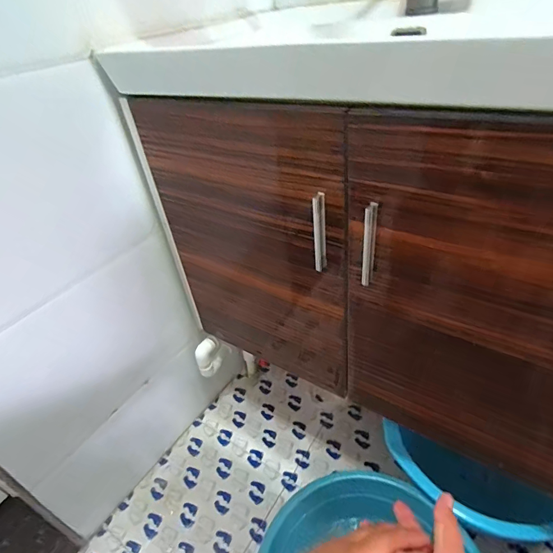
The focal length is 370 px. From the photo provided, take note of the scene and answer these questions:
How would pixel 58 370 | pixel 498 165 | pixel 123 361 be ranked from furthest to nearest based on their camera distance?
1. pixel 123 361
2. pixel 58 370
3. pixel 498 165

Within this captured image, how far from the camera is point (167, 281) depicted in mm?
745

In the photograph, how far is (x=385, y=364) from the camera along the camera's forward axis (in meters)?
1.007

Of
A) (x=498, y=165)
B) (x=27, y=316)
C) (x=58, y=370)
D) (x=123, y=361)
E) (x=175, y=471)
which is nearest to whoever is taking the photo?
(x=498, y=165)

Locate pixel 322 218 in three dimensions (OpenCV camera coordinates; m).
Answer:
(0.056, -0.072, 0.456)

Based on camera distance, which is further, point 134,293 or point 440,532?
point 134,293

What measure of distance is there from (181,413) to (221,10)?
0.900 meters

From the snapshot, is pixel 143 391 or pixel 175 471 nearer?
pixel 143 391

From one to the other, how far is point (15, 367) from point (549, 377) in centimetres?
102.8

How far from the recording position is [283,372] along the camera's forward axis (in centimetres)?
108.6

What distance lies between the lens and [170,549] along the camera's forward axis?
2.511 feet

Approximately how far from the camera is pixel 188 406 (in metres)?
0.948

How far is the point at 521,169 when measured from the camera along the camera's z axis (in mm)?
363

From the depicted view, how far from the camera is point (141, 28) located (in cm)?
59.2

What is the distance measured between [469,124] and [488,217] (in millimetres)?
100

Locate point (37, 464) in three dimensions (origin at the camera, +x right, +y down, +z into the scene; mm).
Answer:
(-421, 330, 651)

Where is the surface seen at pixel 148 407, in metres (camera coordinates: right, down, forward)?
(-0.288, 0.295, 0.834)

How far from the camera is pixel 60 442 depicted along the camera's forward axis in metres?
0.678

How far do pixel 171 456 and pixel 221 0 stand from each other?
101.2 centimetres

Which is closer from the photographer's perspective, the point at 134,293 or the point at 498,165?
the point at 498,165

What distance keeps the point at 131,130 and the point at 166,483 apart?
2.548ft

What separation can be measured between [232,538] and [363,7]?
1082 mm

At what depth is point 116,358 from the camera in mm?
723
